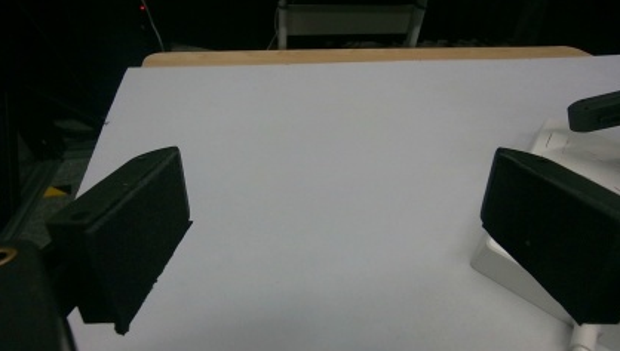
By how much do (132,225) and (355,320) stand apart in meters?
0.153

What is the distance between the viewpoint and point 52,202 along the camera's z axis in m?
1.134

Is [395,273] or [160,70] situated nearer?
[395,273]

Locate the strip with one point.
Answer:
[508,264]

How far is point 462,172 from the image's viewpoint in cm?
29.4

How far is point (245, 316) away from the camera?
0.604 feet

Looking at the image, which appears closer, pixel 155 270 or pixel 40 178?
pixel 155 270

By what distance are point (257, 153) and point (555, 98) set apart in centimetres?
40.1

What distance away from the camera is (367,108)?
0.368 m

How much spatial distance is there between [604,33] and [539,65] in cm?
84.3

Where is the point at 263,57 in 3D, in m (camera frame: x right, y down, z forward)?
(-0.074, -0.187, 0.507)

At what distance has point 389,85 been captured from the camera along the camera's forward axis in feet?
1.364

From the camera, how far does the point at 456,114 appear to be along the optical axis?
371mm

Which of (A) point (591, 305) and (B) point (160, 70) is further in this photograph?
(B) point (160, 70)

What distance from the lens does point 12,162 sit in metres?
1.035

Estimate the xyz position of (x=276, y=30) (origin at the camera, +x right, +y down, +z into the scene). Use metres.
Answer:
(-0.179, -0.784, 1.731)

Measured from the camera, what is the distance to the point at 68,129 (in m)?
1.289

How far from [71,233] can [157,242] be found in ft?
0.073
